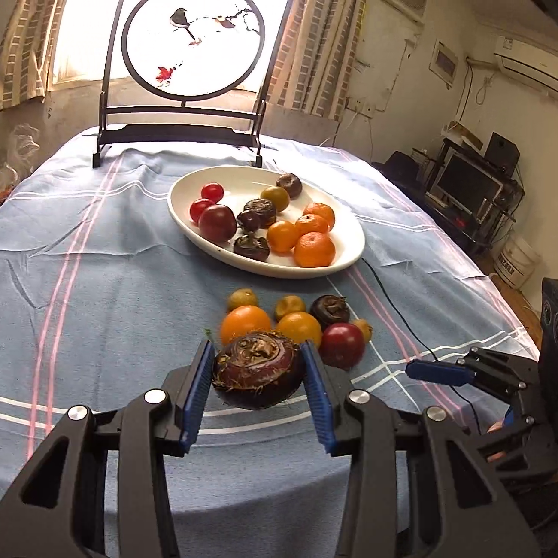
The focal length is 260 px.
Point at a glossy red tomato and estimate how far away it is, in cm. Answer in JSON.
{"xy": [212, 190], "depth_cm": 33.5}
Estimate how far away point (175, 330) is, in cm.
20.3
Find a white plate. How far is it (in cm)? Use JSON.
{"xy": [243, 185], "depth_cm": 40.2}
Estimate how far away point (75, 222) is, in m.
0.268
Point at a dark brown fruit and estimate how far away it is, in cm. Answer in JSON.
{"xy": [291, 181], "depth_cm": 39.9}
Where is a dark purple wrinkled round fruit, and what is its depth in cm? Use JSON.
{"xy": [260, 368], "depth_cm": 9.7}
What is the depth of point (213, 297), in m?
0.236
